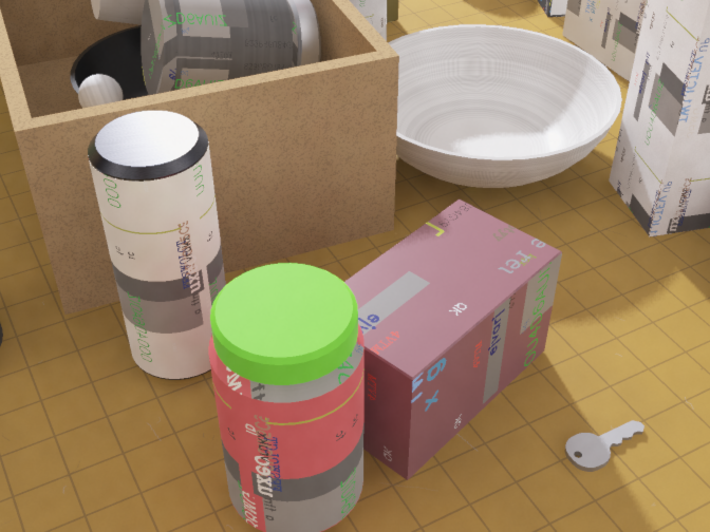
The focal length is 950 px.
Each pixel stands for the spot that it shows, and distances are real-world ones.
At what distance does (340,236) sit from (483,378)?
15.4cm

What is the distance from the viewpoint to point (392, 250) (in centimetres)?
46.5

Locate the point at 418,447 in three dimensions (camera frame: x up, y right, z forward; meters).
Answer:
(-0.084, 0.029, 0.438)

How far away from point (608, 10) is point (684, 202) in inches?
8.66

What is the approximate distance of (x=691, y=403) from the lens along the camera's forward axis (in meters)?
0.482

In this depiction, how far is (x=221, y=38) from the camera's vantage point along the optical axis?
0.550m

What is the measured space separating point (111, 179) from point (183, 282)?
0.063 metres

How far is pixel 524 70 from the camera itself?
2.253 feet

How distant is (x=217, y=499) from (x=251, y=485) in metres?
0.047

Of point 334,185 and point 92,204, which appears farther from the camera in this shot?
point 334,185

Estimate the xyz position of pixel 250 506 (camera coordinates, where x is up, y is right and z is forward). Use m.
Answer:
(-0.104, -0.045, 0.411)

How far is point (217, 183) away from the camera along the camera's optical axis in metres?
0.518

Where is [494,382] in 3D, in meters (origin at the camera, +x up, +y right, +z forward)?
(-0.058, 0.070, 0.475)

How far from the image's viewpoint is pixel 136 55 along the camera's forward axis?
2.300 ft

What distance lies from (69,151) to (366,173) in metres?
0.168

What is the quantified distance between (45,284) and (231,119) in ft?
0.504

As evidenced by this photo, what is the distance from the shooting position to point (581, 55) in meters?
0.657

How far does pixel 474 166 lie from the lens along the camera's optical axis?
56.5 centimetres

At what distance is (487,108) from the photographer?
68.8cm
